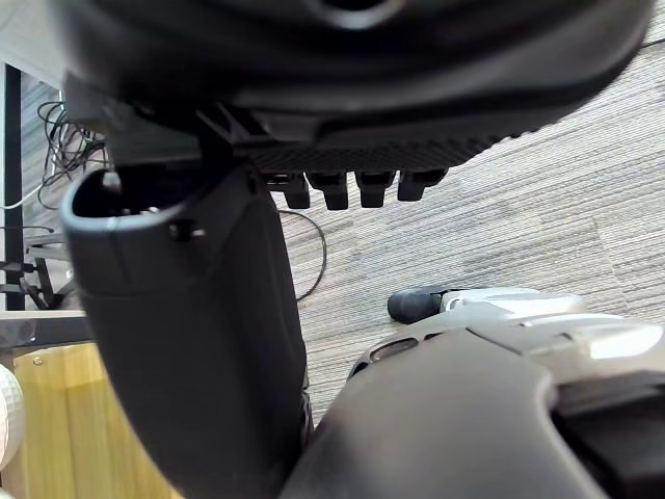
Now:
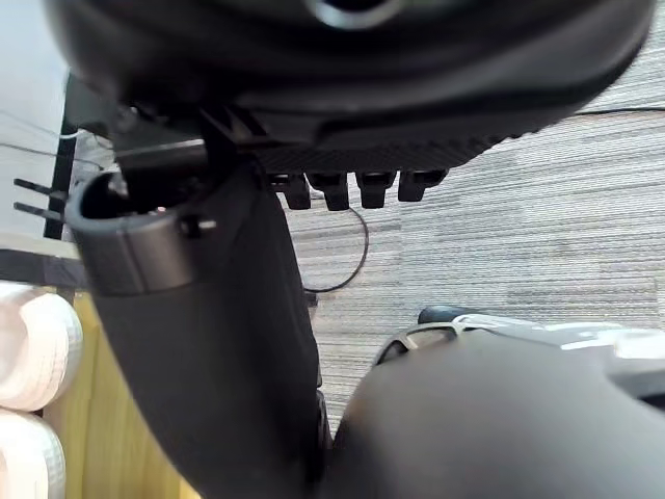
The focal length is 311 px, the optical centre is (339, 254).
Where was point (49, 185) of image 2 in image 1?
[3, 259]
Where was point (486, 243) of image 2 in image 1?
[434, 220]
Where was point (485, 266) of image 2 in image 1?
[438, 242]
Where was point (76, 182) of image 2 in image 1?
[29, 250]
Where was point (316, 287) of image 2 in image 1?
hidden
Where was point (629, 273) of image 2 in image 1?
[568, 219]
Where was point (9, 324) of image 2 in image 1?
out of view
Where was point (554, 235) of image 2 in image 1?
[493, 199]
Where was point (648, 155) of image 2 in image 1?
hidden
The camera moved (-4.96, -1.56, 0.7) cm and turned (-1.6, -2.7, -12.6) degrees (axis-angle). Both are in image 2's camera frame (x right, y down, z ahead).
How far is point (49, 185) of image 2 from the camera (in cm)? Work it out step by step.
Same point in image 1: (3, 259)
Lens distortion: too large to triangulate
Depth by eye ≈ 93.7 cm
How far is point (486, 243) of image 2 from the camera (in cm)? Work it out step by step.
Same point in image 1: (434, 220)
Lens distortion: small
Corrected for the turn = (434, 220) rotated by (1.6, 2.7, 12.6) degrees = (457, 234)
Disparity in x = 457 - 486 = -29 px
Pixels from centre = 457 - 339 = 118 px
Depth = (focal length · move right - pixels from centre · move ahead) / disparity = (311 · (-4.96) - 118 · 0.7) / (-29) = (-1542.56 - 82.6) / (-29) = -1625.16 / (-29) = 56.0 cm
